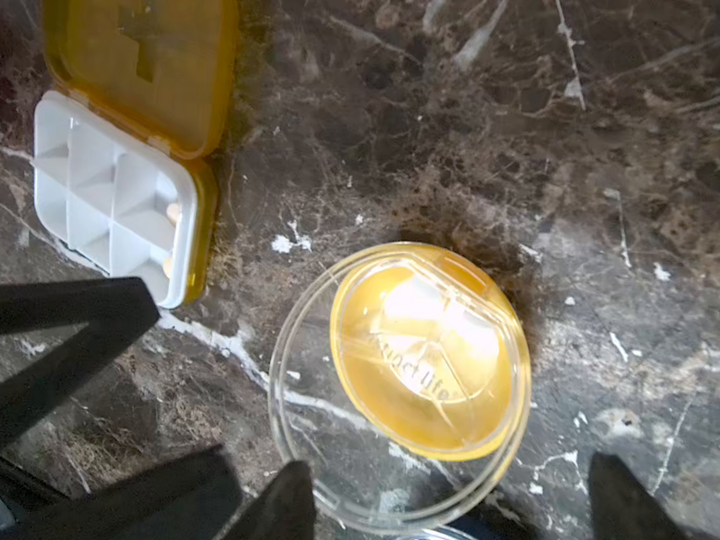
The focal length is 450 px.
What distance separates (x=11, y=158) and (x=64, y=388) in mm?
194

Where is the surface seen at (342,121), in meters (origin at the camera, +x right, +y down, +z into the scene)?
(-0.005, -0.052, 0.167)

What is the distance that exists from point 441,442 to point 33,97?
0.833 ft

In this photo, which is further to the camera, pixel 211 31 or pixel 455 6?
pixel 211 31

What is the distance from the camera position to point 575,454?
15.8 cm

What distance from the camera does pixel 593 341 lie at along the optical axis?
0.142m

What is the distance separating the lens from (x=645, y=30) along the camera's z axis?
0.350 ft

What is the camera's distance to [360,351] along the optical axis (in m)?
0.180

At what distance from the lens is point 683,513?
143 millimetres

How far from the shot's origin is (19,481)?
400mm

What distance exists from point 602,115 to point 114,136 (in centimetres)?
19.7

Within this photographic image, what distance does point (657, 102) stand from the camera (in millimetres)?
110

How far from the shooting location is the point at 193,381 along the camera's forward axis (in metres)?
0.263

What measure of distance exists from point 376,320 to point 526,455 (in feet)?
0.245

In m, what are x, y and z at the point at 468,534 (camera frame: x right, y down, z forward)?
(0.043, 0.093, 0.176)

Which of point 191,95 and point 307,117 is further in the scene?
point 191,95

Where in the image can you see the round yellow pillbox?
(423, 354)

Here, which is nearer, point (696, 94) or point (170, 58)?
point (696, 94)
